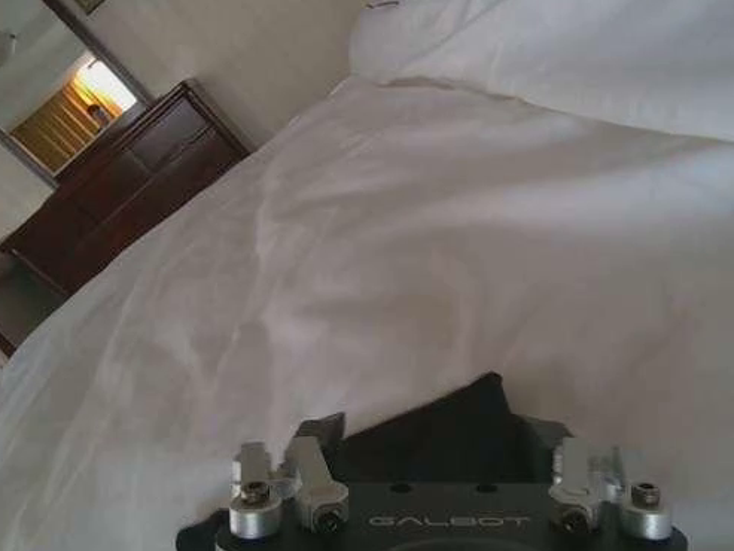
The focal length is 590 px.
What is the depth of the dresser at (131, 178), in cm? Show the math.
Physical span ≈ 118.0 cm
Opposite edges: (23, 264), (216, 111)
Apparent span = √((216 - 23)² + (264 - 111)²) = 246 px
Depth = focal length · physical span / apparent span = 590 · 118.0 / 246 = 283.0 cm
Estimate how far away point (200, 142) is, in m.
2.744
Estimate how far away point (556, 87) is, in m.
0.409
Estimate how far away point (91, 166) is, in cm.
268.2
